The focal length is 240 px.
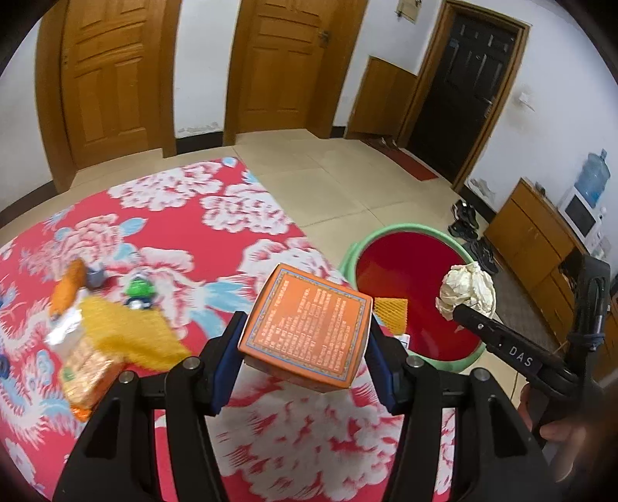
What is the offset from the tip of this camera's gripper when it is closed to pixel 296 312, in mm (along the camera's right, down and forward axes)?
(-3, -12, -37)

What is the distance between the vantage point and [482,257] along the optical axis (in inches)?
47.73

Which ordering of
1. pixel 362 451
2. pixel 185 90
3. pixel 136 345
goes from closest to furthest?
pixel 136 345, pixel 362 451, pixel 185 90

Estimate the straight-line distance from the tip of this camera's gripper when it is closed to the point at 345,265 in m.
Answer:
0.20

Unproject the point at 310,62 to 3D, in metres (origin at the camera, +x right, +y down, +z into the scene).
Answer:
(0.037, -1.643, 1.532)

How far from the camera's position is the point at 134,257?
206 millimetres

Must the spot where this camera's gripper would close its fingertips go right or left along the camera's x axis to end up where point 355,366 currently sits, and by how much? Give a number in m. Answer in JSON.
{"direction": "right", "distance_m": 0.020}

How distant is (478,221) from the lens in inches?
65.52

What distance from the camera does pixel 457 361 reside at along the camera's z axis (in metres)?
0.21

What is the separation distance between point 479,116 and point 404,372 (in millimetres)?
2573

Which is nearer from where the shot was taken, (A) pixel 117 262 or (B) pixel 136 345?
(B) pixel 136 345

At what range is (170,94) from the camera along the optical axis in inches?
40.72

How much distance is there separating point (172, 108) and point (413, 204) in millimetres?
1742

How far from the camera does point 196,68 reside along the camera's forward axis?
100.0 centimetres

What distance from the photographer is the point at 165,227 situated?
0.24 meters

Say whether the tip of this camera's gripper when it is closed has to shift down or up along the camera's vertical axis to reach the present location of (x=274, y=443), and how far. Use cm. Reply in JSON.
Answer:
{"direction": "down", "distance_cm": 9.9}

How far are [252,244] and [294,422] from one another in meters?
0.18

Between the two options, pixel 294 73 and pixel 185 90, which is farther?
pixel 294 73

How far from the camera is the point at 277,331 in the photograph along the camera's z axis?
0.09 m

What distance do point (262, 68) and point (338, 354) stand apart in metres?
2.00

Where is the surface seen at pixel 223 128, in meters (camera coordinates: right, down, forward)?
(-0.586, -0.910, 1.449)

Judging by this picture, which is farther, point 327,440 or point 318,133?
point 318,133

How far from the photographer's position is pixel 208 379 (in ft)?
0.22

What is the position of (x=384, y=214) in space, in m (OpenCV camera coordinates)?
(0.467, -0.248, 1.354)

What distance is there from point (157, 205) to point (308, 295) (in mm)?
269

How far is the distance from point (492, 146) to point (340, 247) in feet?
5.93

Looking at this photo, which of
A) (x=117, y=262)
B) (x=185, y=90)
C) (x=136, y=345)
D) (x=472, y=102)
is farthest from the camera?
(x=472, y=102)
